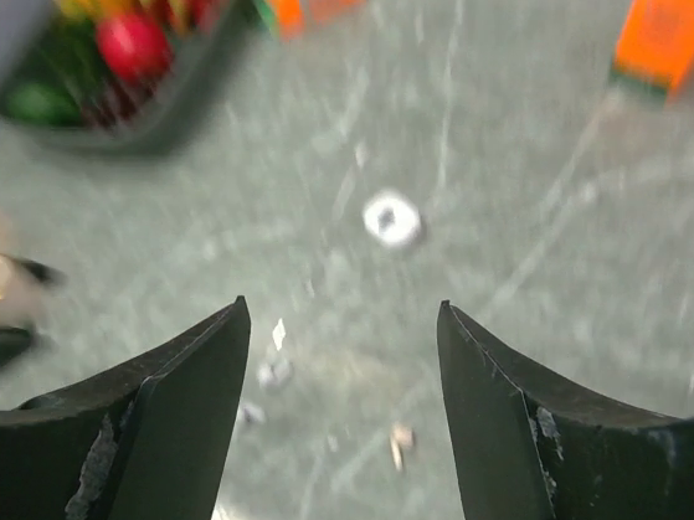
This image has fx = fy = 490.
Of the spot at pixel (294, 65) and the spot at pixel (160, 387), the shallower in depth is the spot at pixel (160, 387).
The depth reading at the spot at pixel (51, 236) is 21.9 inches.
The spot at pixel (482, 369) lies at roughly 3.7 inches from the camera.
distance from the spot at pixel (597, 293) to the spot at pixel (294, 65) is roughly 17.1 inches
